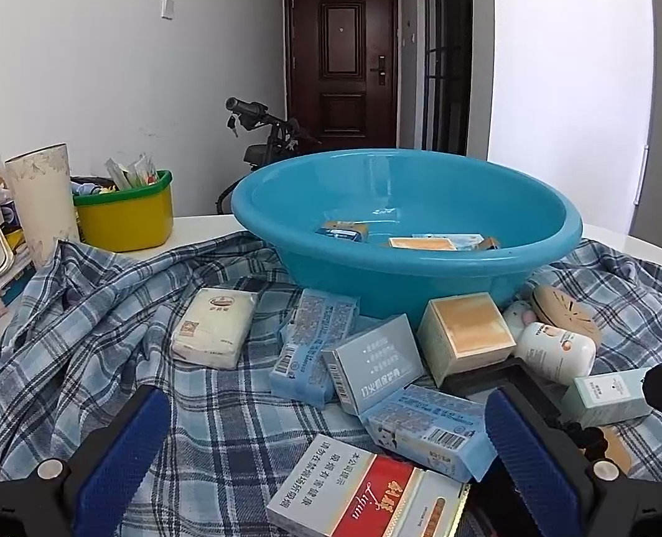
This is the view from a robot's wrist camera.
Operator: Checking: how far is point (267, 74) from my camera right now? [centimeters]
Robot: Close to 294.7cm.
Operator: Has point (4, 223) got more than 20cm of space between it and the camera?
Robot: yes
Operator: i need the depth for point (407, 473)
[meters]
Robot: About 0.173m.
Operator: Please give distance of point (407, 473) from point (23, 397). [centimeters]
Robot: Roughly 25.7cm.
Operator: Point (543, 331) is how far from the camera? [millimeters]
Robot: About 251mm from the camera.
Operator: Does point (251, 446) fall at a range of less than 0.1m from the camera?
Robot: no
